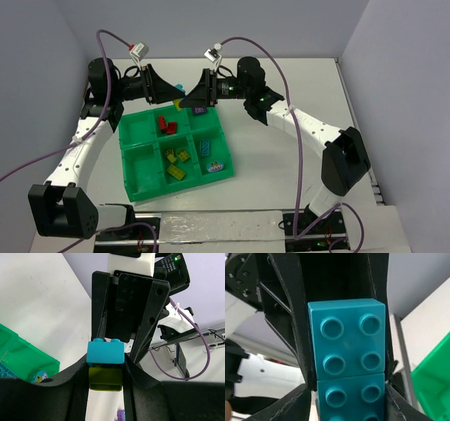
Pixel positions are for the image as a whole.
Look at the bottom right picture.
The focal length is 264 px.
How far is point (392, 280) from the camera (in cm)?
66.4
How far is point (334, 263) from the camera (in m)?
0.165
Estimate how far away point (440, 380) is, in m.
0.488
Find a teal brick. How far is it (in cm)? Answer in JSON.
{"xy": [348, 364], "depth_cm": 11.8}
